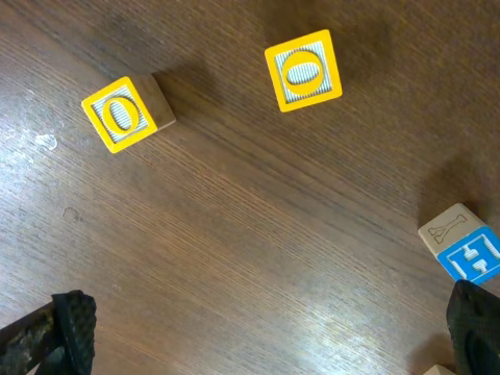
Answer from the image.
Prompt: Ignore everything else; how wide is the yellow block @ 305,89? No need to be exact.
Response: Around 3 cm

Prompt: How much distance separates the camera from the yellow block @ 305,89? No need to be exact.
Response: Around 16 cm

